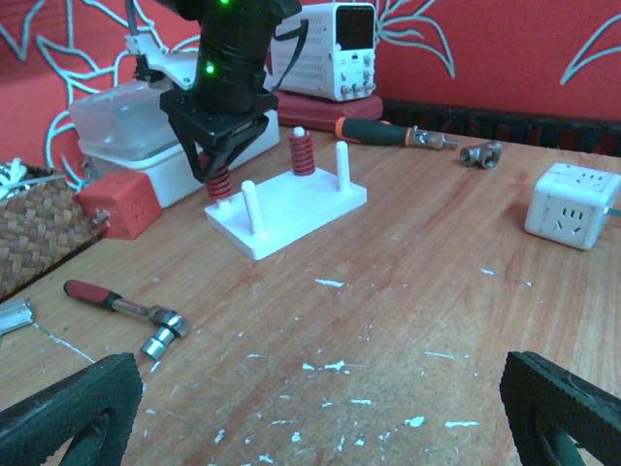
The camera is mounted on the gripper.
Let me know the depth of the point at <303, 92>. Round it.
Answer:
It's about 27in away.
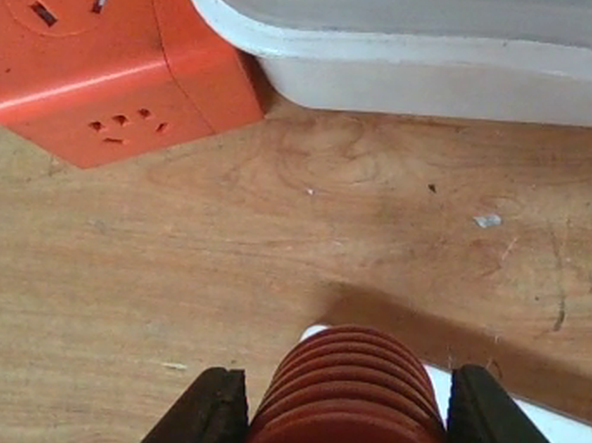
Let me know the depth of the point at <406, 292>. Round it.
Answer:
It's about 8in away.
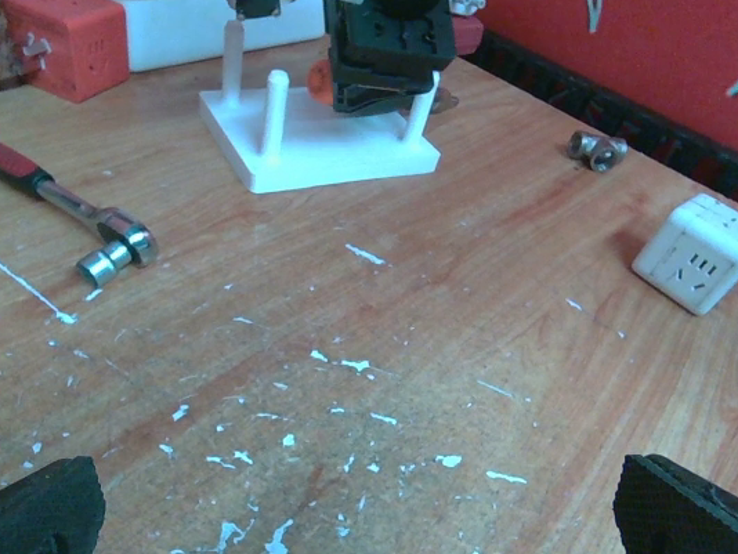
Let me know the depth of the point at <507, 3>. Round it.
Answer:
It's about 27in away.
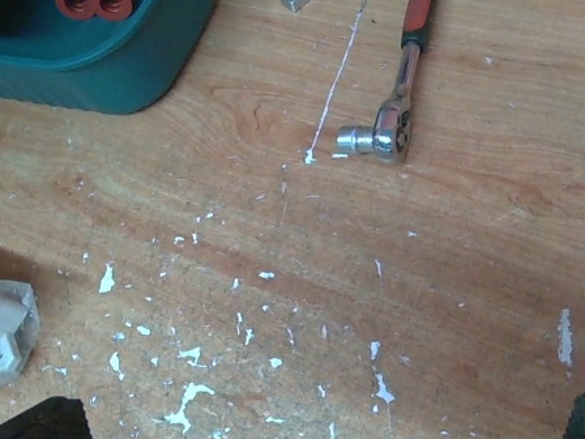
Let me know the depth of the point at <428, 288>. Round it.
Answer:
It's about 10in away.
